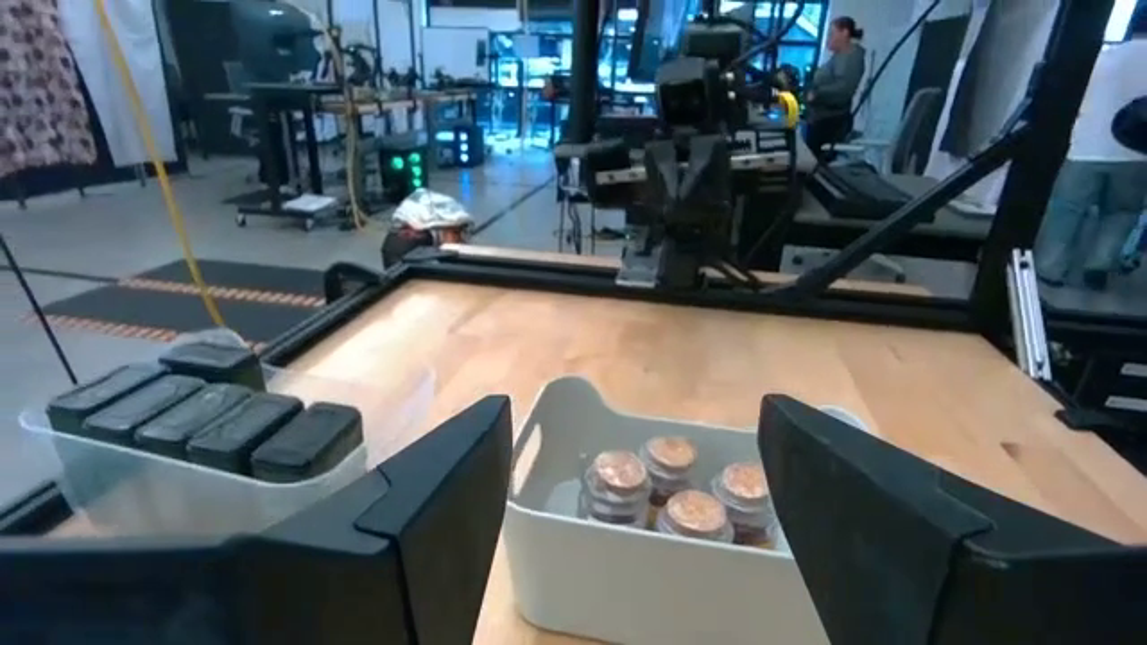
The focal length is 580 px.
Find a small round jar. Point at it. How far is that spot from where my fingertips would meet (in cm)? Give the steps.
Where the fingertips would meet: at (632, 429), depth: about 11.0 cm
Small round jar: at (615, 482), depth: about 31.8 cm
Forward = object depth - fingertip depth = 31.8 - 11.0 = 20.8 cm
Right of the fingertips: about 1.0 cm
Down from the fingertips: about 6.6 cm
Distance = sqrt(forward^2 + right^2 + down^2) = sqrt(20.8^2 + 1.0^2 + 6.6^2) = 21.8 cm
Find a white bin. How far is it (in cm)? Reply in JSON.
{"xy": [619, 584], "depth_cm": 27.1}
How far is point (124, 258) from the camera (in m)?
3.452
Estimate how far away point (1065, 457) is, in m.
0.456
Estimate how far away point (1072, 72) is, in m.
0.566
